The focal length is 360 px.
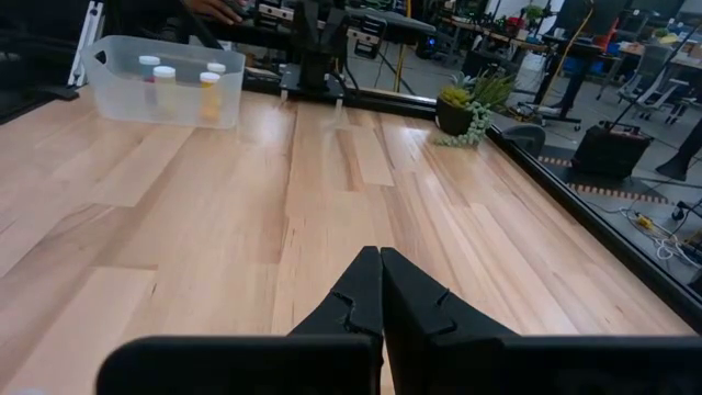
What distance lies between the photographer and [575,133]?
14.604 feet

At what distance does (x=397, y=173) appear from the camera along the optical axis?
50.5cm

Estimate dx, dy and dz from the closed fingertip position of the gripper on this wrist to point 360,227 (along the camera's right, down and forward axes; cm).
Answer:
(0.4, 1.0, 26.1)

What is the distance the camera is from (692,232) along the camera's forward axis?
2.875m

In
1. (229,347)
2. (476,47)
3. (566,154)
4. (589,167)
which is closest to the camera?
(229,347)

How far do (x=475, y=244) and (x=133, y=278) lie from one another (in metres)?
0.324

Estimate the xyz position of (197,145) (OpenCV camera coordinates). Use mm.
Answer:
(-191, -70, 456)

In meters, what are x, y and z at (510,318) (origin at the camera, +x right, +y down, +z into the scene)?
(0.140, 0.102, 0.302)

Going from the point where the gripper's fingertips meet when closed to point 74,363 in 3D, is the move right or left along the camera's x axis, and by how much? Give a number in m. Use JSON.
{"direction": "left", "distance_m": 0.161}

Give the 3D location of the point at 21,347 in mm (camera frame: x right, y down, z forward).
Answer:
(-180, 82, 196)

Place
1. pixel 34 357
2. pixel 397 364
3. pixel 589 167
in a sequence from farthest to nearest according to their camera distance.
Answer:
pixel 589 167, pixel 34 357, pixel 397 364

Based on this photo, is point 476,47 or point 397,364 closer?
point 397,364

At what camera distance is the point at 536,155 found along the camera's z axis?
712 millimetres

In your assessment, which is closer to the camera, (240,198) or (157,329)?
(157,329)

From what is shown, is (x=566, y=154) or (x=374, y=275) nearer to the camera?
(x=374, y=275)

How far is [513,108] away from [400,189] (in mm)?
5096

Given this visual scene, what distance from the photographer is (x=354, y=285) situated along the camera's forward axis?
7.8cm

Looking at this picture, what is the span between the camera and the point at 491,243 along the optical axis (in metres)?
0.400

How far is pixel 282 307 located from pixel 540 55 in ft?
16.547

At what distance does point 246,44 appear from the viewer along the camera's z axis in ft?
3.517

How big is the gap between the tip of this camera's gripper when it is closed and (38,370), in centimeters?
20.5

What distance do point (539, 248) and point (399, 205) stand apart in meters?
0.169

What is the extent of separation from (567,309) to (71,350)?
38.5 centimetres

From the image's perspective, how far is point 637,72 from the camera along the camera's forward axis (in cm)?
410.1

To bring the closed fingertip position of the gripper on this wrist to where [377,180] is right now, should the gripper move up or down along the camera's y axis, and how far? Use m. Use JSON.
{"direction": "up", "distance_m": 0.044}

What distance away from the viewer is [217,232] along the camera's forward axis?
0.314 m

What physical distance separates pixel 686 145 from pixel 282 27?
498.5 centimetres
